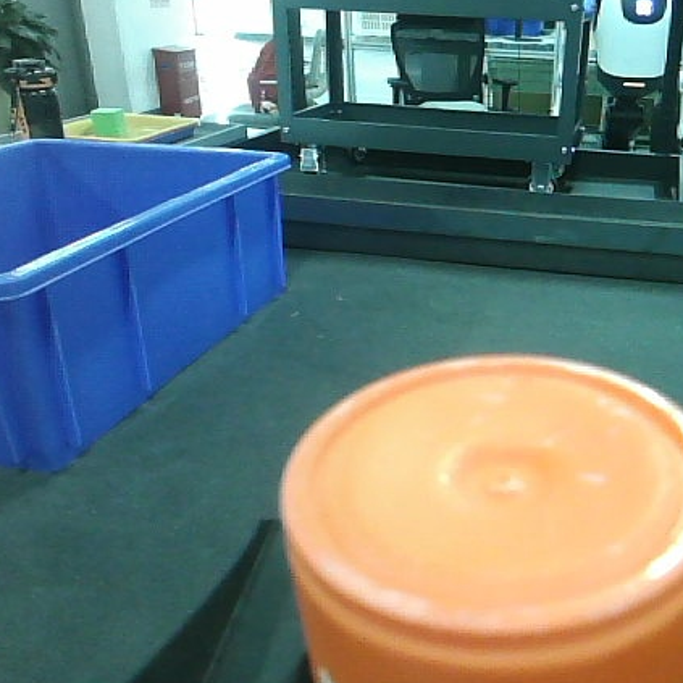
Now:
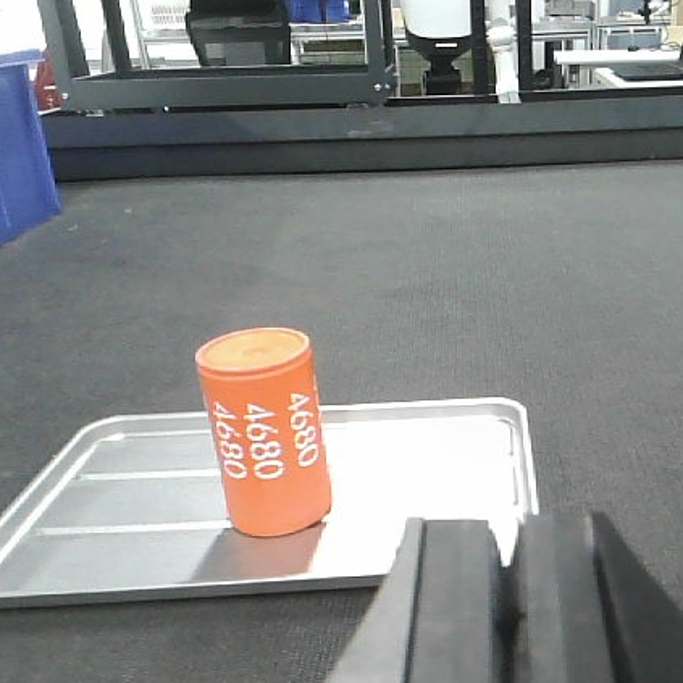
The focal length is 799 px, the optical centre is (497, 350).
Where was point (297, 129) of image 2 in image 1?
[490, 228]
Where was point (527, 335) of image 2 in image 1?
hidden
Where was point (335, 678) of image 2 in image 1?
on the gripper
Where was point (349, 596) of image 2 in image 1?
out of view
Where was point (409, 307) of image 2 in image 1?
hidden
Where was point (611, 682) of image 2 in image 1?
on the gripper
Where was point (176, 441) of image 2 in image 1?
hidden
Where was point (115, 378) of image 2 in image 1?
hidden
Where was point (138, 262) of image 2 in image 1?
[347, 369]
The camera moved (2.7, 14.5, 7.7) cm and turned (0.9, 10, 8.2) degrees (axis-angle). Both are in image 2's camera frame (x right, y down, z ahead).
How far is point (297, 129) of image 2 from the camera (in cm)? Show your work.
In image 1: (490, 228)
Lens distortion: small
With the camera's turn undone = (490, 228) rotated by (-0.9, -10, -8.2) degrees = (333, 251)
Parallax in y = 251 - 129 = 122 px
Pixels from centre = 251 - 350 = -99 px
Depth = (focal length * move down - pixels from centre * move ahead) / parallax = (799 * 14.5 - (-99) * 7.7) / 122 = (11585.5 - (-762.3)) / 122 = 12347.8 / 122 = 101.2 cm
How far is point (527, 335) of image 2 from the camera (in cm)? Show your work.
In image 1: hidden, so can't triangulate
Depth ~ 54.4 cm
